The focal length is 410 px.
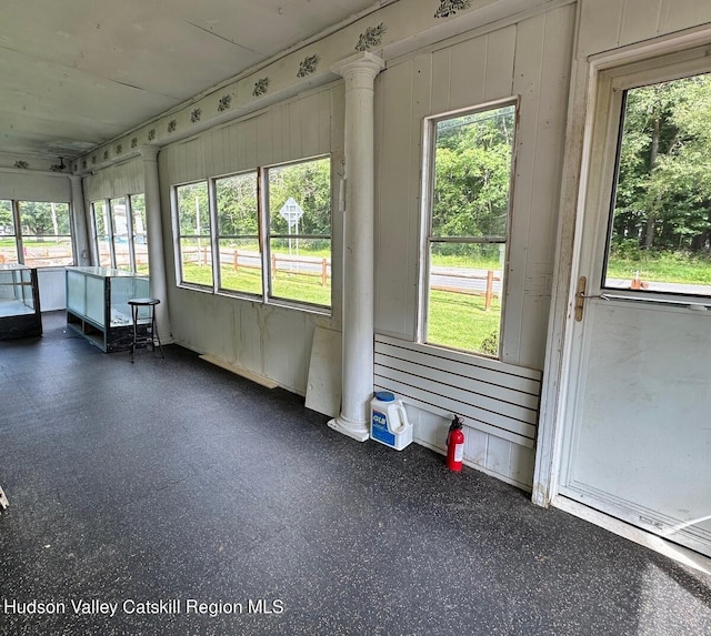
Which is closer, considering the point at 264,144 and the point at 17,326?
the point at 264,144

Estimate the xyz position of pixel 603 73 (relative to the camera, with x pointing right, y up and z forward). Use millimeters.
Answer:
(1115, 1097, 1830)

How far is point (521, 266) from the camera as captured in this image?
2145mm

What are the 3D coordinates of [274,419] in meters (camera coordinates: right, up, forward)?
(-0.63, -0.79, 3.19)

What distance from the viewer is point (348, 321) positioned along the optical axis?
2.84 meters

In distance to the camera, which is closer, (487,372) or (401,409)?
(487,372)

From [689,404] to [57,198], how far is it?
353 inches

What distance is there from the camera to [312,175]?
3283 mm

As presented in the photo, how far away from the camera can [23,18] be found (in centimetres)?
247

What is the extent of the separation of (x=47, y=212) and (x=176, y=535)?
755cm

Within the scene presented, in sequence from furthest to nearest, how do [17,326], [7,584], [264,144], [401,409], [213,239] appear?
[17,326] > [213,239] > [264,144] > [401,409] > [7,584]

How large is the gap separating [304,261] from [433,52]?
5.89 feet

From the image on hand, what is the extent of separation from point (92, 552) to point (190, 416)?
55.9 inches

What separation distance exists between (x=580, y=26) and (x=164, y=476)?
3125 mm

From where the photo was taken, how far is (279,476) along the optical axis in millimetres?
2408

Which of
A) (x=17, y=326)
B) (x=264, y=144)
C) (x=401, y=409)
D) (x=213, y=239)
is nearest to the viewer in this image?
(x=401, y=409)

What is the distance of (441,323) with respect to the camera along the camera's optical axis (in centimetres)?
259

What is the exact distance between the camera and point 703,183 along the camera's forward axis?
5.50ft

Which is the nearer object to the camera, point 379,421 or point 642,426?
point 642,426

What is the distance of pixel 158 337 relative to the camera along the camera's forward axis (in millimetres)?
4977

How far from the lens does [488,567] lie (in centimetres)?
175

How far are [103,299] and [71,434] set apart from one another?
8.00 feet

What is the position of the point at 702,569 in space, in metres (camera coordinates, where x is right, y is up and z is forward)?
(1.48, -1.07, 1.73)
